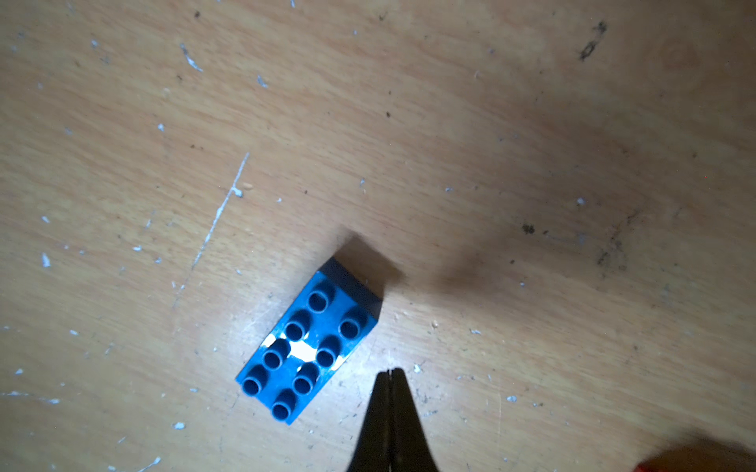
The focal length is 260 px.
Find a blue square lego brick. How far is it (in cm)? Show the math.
Location: (329, 318)
Endpoints: (259, 400), (359, 282)
Apparent span = sqrt((359 - 259)^2 + (400 - 282)^2) = 155 px
True span: about 6.3 cm
Depth = focal length * true span / apparent span = 260 * 6.3 / 155 = 10.6 cm
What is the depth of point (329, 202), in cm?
11.6
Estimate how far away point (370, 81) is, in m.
0.106
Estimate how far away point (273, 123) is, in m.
0.112
